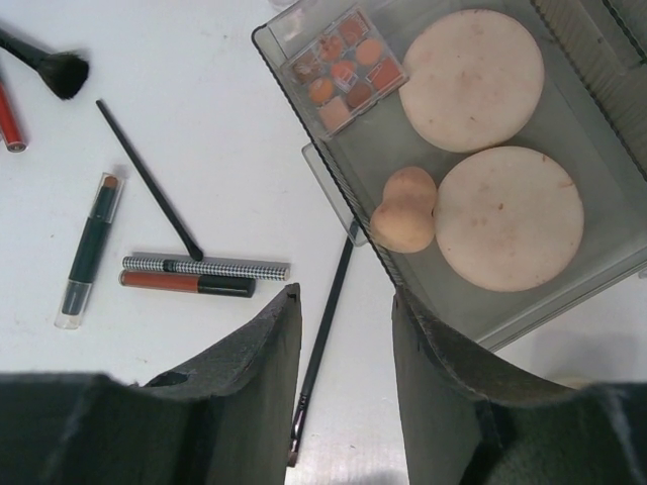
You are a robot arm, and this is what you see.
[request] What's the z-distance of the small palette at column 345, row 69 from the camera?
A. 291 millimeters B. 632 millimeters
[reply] A
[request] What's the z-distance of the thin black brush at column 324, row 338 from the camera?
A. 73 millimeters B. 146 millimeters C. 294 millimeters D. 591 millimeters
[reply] C
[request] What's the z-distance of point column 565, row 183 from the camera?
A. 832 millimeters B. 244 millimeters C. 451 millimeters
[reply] B
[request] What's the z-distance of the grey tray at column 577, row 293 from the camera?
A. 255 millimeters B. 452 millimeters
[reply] A
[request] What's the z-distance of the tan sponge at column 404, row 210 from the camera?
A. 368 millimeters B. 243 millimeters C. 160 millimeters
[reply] B
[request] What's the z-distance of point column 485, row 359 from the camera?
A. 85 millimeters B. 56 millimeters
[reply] A
